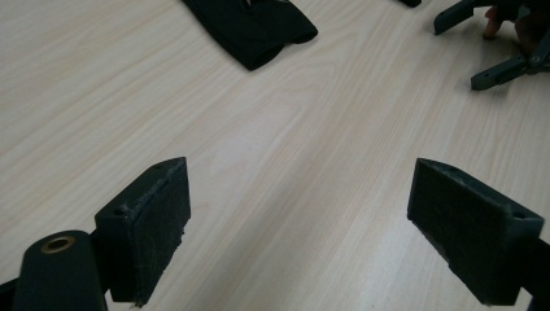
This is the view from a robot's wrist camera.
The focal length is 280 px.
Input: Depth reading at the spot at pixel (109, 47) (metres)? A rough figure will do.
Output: 0.25
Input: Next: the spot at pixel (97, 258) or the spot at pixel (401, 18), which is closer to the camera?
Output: spot at pixel (97, 258)
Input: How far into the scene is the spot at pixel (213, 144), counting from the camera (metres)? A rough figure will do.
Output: 0.21
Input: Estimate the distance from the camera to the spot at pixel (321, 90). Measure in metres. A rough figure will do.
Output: 0.26
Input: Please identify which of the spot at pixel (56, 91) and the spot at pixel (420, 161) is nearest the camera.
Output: spot at pixel (420, 161)
